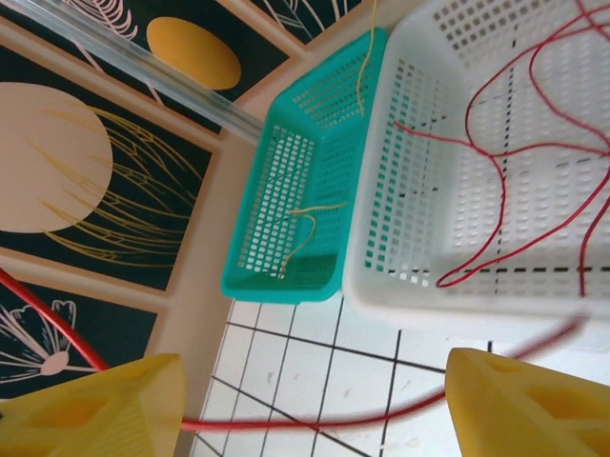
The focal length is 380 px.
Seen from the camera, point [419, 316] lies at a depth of two hundred seventy-six millimetres.
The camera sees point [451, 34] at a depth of four hundred eighteen millimetres.
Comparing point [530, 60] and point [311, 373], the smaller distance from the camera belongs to point [530, 60].
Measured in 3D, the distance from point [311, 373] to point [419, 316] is two hundred sixty-five millimetres.
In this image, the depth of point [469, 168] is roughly four hundred eight millimetres.
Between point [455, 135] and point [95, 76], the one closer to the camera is point [455, 135].
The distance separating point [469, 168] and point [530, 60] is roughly one hundred twenty-eight millimetres.
